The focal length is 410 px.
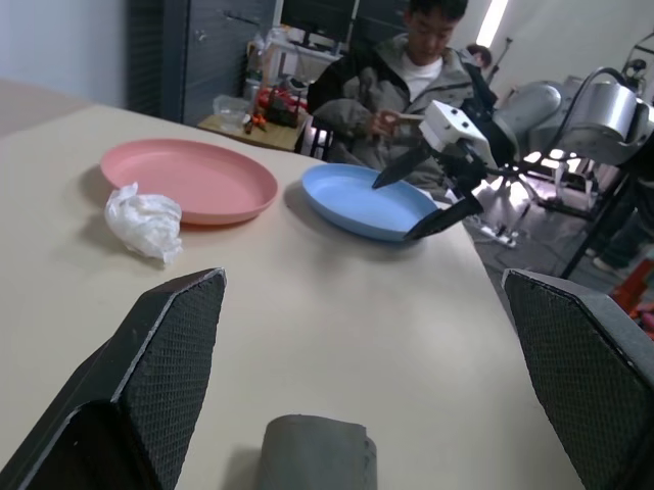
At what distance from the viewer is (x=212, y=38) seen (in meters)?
1.120

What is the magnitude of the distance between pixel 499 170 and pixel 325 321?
228mm

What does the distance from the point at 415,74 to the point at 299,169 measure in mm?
883

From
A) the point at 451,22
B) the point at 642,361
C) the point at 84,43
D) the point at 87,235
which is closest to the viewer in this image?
the point at 642,361

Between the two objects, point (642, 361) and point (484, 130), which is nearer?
point (642, 361)

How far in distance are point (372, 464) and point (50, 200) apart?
1.221 feet

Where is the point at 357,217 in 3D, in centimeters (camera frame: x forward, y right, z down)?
(50.8, 3.8, -3.8)

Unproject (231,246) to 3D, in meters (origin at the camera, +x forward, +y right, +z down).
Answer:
(0.390, -0.093, -0.002)

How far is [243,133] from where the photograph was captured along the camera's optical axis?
129.2 centimetres

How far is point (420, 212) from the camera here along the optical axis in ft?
1.879

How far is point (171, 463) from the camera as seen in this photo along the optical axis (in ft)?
0.225

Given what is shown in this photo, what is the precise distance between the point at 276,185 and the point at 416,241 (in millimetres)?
187

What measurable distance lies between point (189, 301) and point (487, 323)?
1.200ft

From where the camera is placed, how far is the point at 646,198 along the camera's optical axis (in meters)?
0.412

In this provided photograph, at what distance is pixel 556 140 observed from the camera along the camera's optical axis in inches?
15.60

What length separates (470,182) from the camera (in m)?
0.391

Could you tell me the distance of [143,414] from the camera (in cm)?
6.1

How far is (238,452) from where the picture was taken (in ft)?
0.714

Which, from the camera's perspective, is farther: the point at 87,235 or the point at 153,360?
the point at 87,235

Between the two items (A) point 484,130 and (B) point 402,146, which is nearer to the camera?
(A) point 484,130

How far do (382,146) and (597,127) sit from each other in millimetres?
977

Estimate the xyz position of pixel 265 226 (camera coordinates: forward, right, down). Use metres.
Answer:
(0.442, -0.068, -0.024)

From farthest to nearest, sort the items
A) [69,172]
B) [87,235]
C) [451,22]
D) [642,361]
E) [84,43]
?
[451,22], [84,43], [69,172], [87,235], [642,361]
